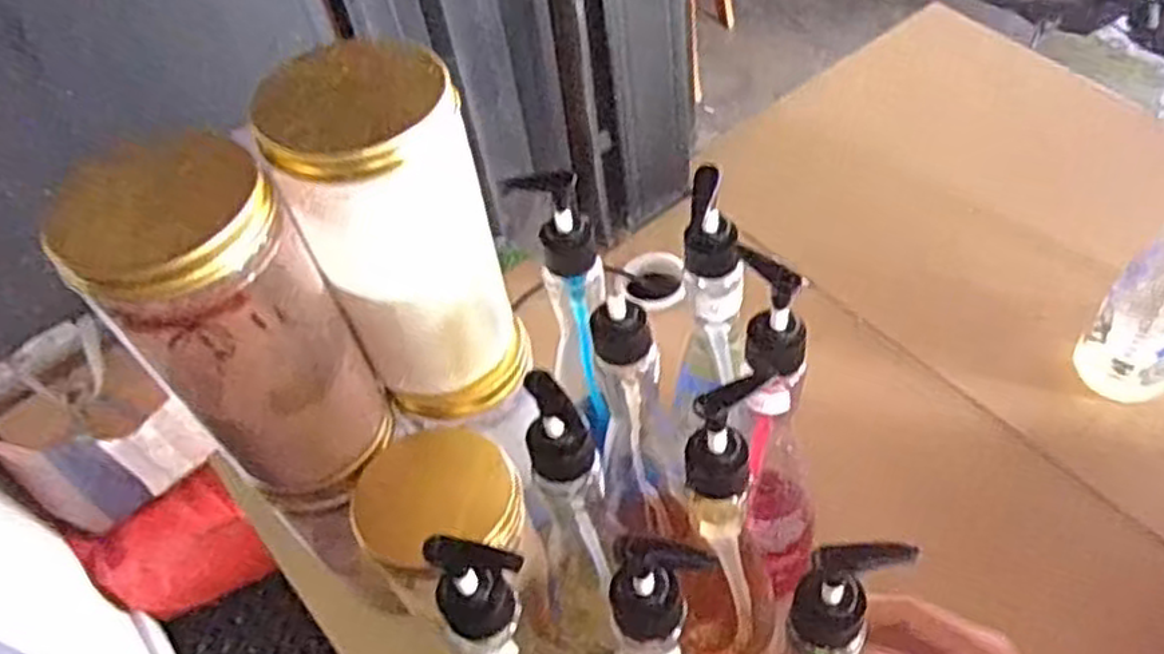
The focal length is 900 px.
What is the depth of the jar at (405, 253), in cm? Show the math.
Edge pixels: (314, 48), (500, 404)
Actual size ≈ 21.7 cm
Apparent size = √((500 - 314)² + (404 - 48)²) = 402 px
Distance from the camera = focal length · actual size / apparent size = 900 · 21.7 / 402 = 48.6 cm
